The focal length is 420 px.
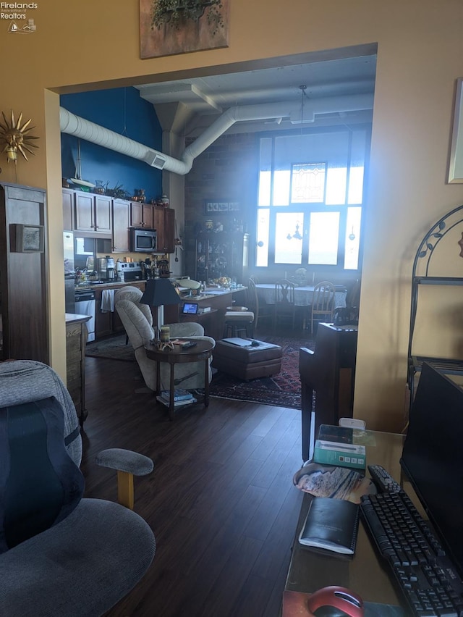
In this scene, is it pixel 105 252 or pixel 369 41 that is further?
pixel 105 252

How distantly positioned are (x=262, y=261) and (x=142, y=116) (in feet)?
12.6

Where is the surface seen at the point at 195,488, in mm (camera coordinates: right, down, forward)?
(-220, 1107, 2613)

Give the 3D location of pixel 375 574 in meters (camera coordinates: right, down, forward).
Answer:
(0.35, 0.65, 1.03)

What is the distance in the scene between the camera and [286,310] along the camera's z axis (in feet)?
27.8

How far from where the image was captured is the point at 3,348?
3104 millimetres

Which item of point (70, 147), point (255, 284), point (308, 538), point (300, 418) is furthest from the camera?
point (255, 284)

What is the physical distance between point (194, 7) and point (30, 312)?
2.37 m

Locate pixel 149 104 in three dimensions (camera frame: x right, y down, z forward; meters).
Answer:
(-1.62, -4.02, 8.38)

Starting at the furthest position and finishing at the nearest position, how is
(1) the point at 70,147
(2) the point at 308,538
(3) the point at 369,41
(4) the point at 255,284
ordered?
(4) the point at 255,284 > (1) the point at 70,147 > (3) the point at 369,41 > (2) the point at 308,538

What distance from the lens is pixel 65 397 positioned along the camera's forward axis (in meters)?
1.67

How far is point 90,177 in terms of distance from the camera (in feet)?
23.2

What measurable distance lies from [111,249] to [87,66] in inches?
178

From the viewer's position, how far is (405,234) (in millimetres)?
2318

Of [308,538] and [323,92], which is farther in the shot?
[323,92]

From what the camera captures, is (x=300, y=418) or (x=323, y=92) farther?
(x=323, y=92)

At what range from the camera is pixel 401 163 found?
2281mm

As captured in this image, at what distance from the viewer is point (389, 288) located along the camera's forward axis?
237 centimetres

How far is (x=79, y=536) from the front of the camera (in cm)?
148

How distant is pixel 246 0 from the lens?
8.25 feet

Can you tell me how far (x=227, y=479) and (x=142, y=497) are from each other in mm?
545

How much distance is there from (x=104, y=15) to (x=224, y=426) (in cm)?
314

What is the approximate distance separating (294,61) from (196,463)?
265 cm
